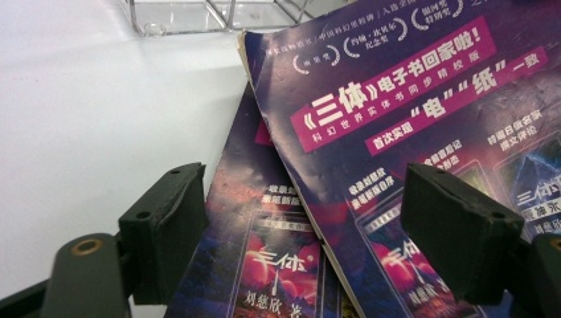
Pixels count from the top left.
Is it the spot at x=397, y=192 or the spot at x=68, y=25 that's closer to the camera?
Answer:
spot at x=397, y=192
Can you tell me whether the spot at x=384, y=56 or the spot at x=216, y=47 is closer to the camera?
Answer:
spot at x=384, y=56
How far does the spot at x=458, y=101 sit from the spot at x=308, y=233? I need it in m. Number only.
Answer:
0.116
